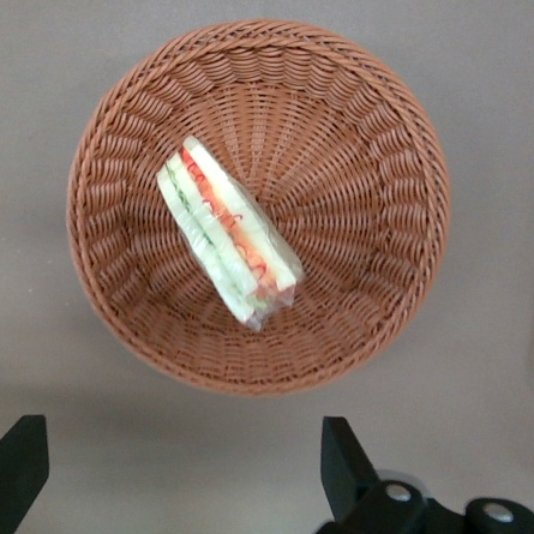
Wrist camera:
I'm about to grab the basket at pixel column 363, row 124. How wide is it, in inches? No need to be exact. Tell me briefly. The basket at pixel column 363, row 124 measures 11 inches across.
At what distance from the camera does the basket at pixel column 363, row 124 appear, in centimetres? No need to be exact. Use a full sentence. The z-distance from the camera to the basket at pixel column 363, row 124 is 36 centimetres.
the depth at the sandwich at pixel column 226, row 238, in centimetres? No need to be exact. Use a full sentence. Along the camera's viewing axis, the sandwich at pixel column 226, row 238 is 32 centimetres out.
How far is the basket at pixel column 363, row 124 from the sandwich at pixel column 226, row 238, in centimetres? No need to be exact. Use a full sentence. The distance from the basket at pixel column 363, row 124 to the sandwich at pixel column 226, row 238 is 15 centimetres.
